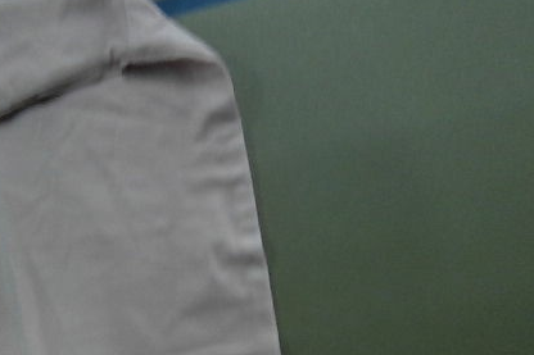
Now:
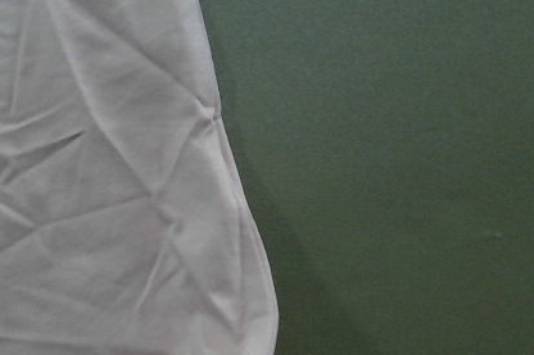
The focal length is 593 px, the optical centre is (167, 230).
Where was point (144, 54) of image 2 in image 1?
out of view
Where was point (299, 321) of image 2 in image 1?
out of view
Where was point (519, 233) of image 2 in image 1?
out of view
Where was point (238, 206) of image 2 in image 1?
out of view
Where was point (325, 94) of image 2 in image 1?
out of view
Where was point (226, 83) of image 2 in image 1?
out of view
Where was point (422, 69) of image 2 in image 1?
out of view
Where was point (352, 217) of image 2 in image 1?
out of view
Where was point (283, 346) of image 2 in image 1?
out of view
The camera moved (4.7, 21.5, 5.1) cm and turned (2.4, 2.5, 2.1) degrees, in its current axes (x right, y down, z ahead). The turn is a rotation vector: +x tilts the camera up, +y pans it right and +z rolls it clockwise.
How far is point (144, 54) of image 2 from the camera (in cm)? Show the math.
Match in image 1: out of view, so can't triangulate
Depth by eye: about 19.9 cm
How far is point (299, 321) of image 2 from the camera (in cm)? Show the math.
Match in image 1: out of view, so can't triangulate
Depth by eye: about 18.7 cm
